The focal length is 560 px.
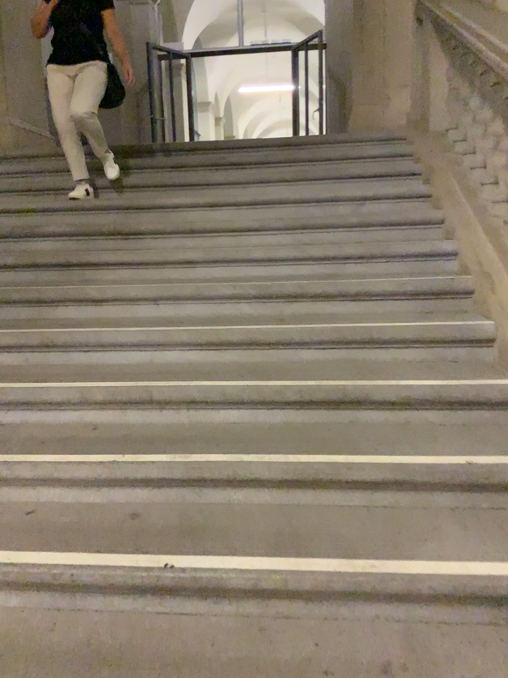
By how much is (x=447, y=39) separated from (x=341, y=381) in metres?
2.15

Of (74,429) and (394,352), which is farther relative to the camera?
(394,352)

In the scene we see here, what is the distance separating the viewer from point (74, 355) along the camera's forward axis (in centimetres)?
237

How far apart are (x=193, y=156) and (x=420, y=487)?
3183 mm

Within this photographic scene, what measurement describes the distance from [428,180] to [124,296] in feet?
6.67

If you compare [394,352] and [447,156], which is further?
[447,156]

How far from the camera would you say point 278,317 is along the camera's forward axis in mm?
2441

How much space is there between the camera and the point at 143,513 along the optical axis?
1737 millimetres

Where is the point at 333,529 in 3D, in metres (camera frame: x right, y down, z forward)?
(0.23, 0.56, 1.60)

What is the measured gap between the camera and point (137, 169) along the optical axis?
4.03 m

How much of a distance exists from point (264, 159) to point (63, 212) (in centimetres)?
148

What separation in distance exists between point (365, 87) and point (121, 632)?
4.12 meters

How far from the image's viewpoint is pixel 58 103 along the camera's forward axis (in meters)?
3.46

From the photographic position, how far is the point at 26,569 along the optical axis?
60.2 inches

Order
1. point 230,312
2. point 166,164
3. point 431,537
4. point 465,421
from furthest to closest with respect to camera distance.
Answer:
1. point 166,164
2. point 230,312
3. point 465,421
4. point 431,537

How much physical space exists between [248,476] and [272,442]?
0.18 meters

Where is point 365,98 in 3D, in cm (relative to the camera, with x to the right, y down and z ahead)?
(87, -180, 435)

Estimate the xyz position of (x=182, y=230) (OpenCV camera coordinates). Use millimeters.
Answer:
(-407, -585, 3260)

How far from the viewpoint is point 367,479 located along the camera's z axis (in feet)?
5.68

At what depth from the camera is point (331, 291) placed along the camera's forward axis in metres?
2.60

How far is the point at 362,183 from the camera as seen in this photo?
3.68 metres

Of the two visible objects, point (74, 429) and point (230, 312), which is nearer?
point (74, 429)

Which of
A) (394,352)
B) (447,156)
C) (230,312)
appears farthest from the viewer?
(447,156)
